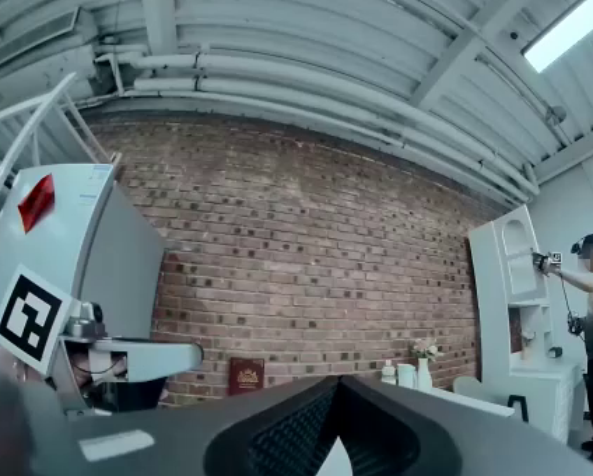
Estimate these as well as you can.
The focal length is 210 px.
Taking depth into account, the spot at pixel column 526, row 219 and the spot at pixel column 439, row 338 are 102 cm apart.
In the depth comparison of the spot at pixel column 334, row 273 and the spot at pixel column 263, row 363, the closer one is the spot at pixel column 263, row 363.
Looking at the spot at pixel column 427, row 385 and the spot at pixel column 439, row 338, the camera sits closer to the spot at pixel column 427, row 385.
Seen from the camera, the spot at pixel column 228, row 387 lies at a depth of 86 cm.
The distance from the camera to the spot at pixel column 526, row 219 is 90 cm.
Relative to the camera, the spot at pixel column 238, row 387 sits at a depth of 83 cm.
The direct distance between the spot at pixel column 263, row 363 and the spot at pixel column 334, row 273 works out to 60 cm.
